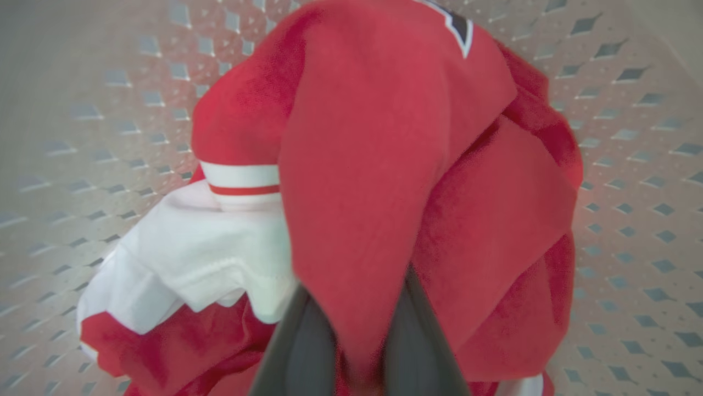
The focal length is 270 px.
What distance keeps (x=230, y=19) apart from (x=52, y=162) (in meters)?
0.067

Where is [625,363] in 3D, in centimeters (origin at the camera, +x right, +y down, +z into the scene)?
(12.0, 7.6, 11.0)

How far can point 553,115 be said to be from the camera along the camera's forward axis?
12.2 cm

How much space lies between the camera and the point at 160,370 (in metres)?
0.111

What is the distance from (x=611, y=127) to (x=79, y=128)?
0.192 metres

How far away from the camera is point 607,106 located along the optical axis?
4.20 inches

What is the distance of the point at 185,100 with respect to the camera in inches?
3.79

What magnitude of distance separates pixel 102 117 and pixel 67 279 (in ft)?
0.225

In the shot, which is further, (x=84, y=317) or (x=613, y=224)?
(x=613, y=224)

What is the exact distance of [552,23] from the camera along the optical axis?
95 mm

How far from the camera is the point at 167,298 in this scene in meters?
0.110

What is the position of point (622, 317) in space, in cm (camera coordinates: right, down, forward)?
(12.7, 5.9, 11.9)

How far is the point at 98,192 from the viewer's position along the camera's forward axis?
0.291 feet

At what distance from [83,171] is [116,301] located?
0.189 feet

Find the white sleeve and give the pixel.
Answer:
[209, 247]

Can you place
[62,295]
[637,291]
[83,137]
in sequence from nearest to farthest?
1. [83,137]
2. [62,295]
3. [637,291]

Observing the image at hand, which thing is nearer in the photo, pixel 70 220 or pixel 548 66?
pixel 70 220

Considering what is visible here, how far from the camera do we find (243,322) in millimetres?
118
